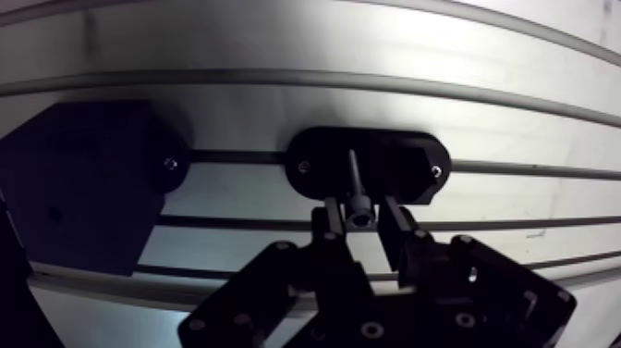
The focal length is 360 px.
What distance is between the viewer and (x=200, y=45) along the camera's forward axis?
18.1cm

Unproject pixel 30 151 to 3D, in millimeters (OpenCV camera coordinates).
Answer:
(-127, -13, 134)

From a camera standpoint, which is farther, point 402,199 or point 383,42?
point 402,199

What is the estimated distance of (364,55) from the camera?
7.32 inches

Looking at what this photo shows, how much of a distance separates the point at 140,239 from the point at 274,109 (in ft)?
0.349

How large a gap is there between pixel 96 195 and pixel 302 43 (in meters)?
0.131

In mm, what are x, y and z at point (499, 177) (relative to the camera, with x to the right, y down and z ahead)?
(146, 0, 226)

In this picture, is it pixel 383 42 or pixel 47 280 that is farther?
pixel 47 280

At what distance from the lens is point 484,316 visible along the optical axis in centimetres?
8.6

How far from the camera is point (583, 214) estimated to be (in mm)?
247

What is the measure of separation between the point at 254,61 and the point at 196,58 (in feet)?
0.108

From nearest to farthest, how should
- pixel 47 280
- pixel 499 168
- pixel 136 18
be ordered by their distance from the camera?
pixel 136 18
pixel 499 168
pixel 47 280

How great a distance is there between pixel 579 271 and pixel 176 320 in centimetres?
41.1

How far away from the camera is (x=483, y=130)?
208mm

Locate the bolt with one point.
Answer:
(358, 190)

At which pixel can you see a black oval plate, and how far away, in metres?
(407, 171), 0.207 metres

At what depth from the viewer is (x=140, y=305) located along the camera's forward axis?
0.866ft

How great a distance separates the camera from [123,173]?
0.530 ft

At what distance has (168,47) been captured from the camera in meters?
0.180
